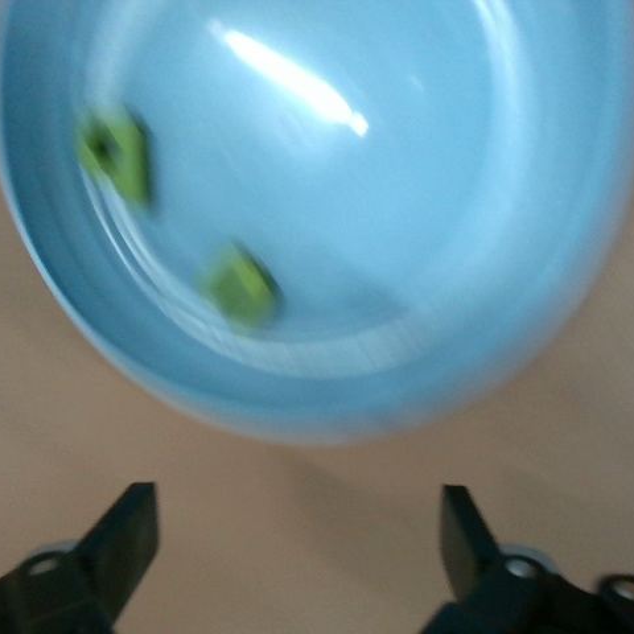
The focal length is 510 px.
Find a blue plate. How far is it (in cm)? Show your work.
Location: (422, 164)
Endpoints: (16, 221), (620, 221)
Size in the image = 620 − 16 = 604 px
Real size ≈ 20.2 cm
Distance from the camera = focal length × real size / size in the image = 510 × 20.2 / 604 = 17.1 cm
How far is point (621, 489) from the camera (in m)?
0.183
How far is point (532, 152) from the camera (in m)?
0.153
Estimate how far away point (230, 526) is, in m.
0.220
